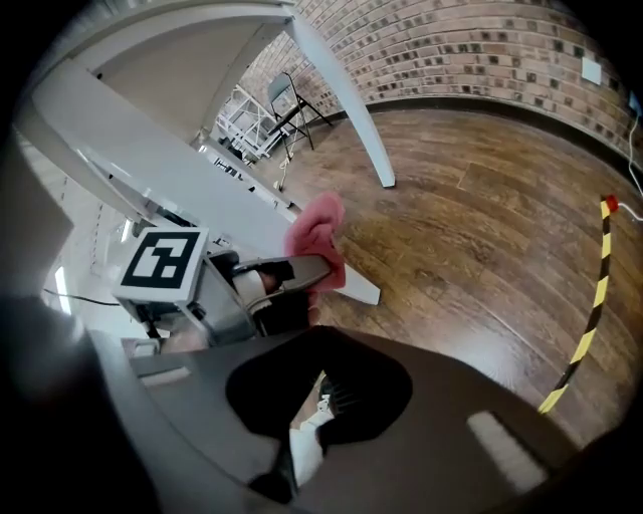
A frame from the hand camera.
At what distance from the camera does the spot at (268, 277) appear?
Approximately 12.1 cm
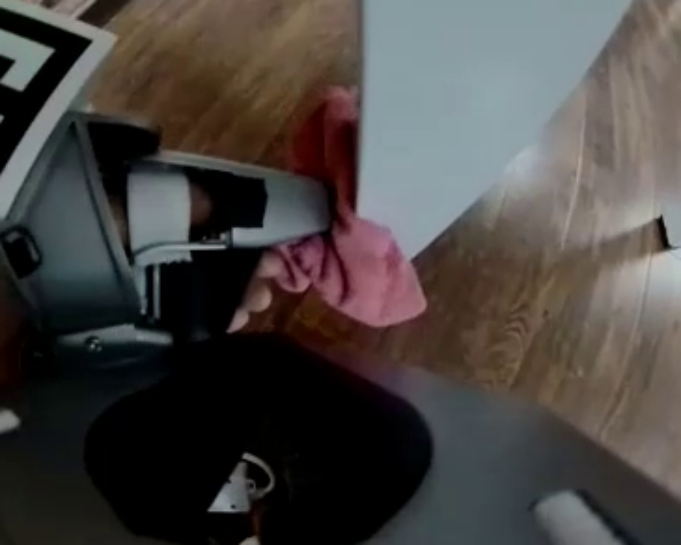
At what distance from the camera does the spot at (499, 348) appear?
Approximately 34.2 cm
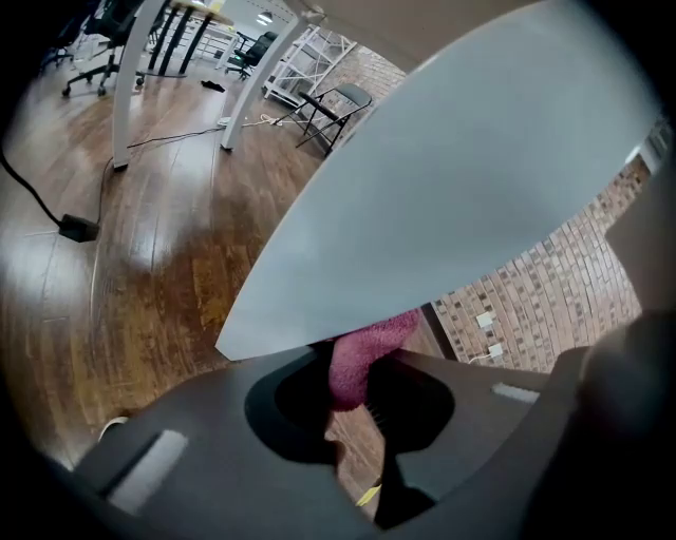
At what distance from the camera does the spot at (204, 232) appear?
Approximately 38.0 cm
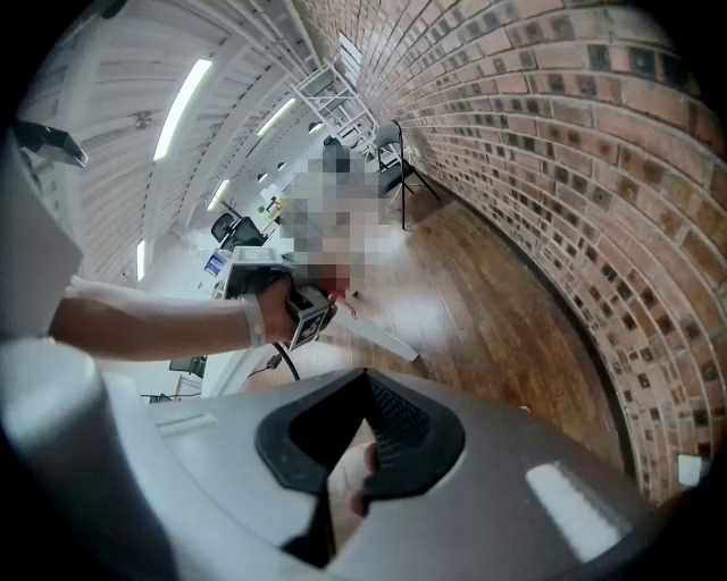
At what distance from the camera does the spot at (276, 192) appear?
Approximately 220.2 cm
